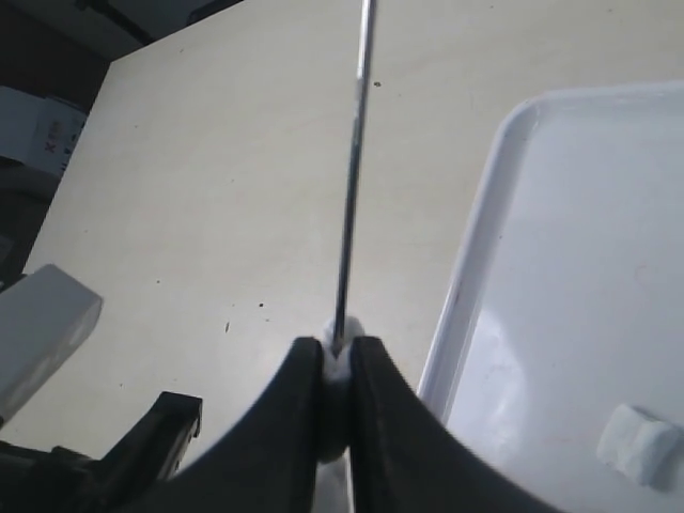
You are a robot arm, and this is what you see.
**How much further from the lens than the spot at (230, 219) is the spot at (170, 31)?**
about 98.3 centimetres

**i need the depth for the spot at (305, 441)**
about 7.7 centimetres

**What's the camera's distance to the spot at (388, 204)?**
about 38.8 centimetres

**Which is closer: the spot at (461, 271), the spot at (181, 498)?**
the spot at (181, 498)

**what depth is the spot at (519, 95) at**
about 34.8 centimetres

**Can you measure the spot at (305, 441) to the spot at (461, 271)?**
about 25.3 centimetres

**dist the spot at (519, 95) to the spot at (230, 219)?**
about 29.4 centimetres

